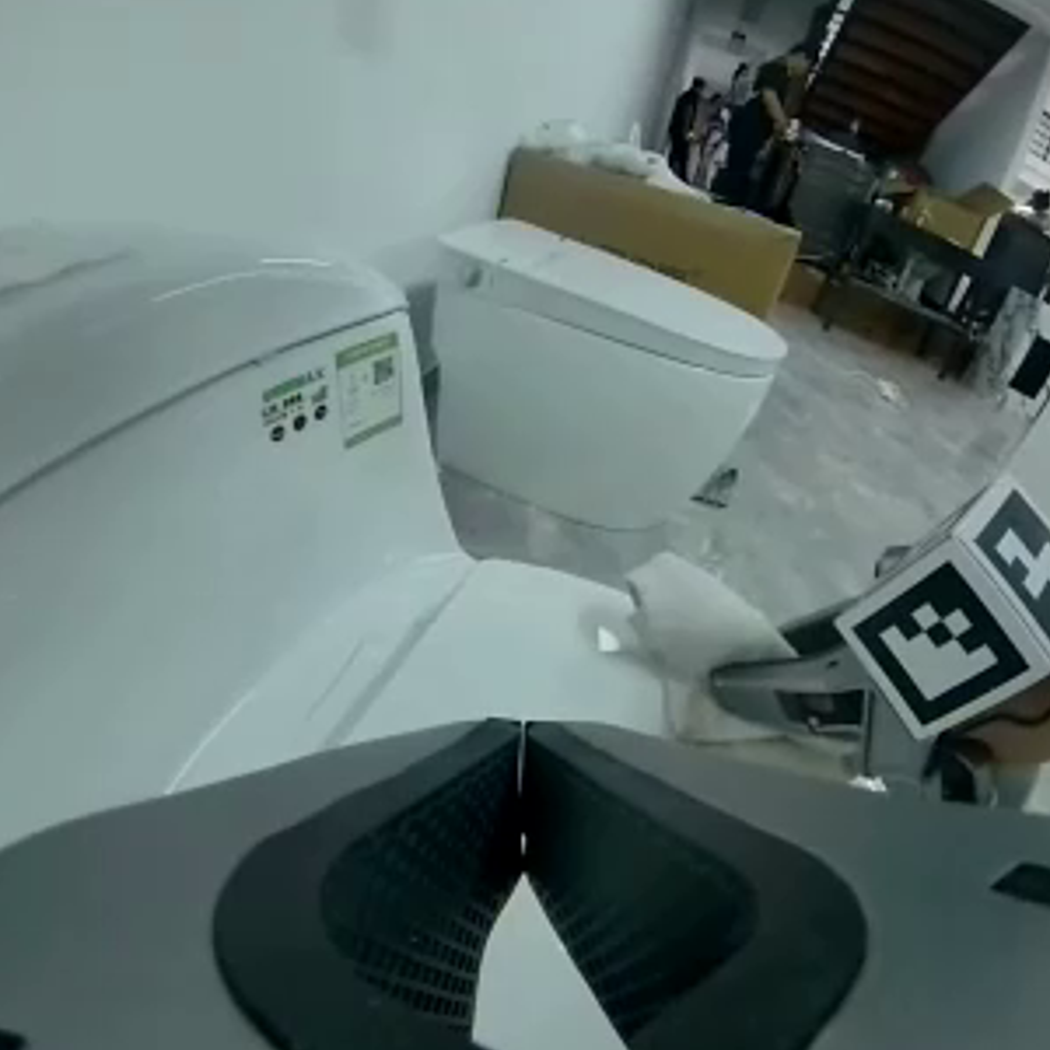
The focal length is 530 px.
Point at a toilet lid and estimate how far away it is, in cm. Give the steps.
Location: (533, 271)
Edge pixels: (446, 238), (778, 361)
Span in the image = √((778 − 446)² + (361 − 238)²) = 354 px
Actual span ≈ 65.1 cm
Depth = focal length × actual span ÷ span in the image = 530 × 65.1 ÷ 354 = 97.5 cm
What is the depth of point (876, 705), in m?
0.196
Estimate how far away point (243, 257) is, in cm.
24.1
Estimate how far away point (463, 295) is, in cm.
96.6
